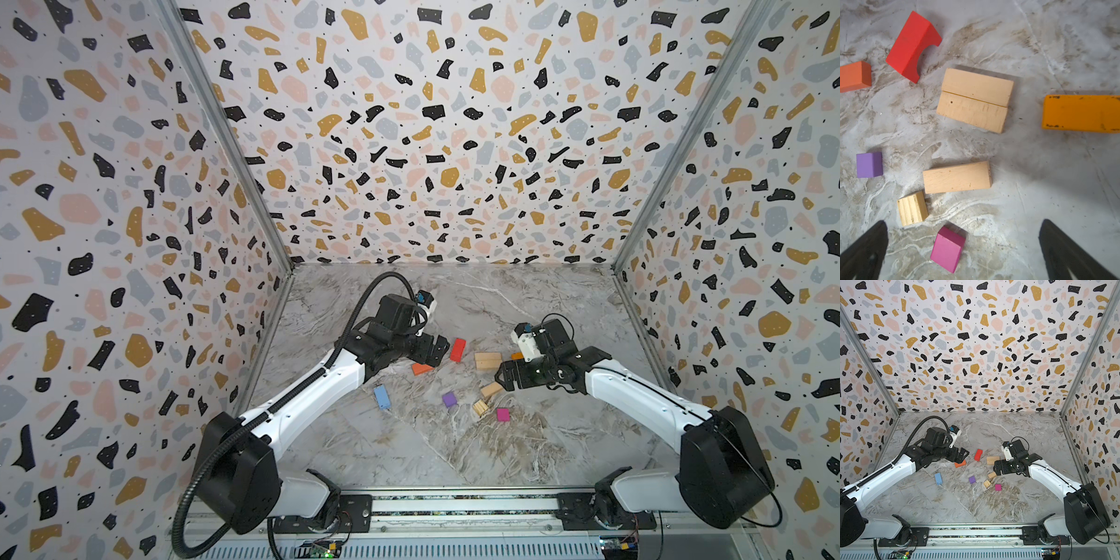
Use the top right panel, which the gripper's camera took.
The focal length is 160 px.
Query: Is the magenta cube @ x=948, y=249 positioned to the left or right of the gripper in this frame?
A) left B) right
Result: A
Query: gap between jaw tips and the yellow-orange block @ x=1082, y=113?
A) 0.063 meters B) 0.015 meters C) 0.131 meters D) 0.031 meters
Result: C
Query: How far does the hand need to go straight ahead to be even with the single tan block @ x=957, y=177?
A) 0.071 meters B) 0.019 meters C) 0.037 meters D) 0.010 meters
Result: A
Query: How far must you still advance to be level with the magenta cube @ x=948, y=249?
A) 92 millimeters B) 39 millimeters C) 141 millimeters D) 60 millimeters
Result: B
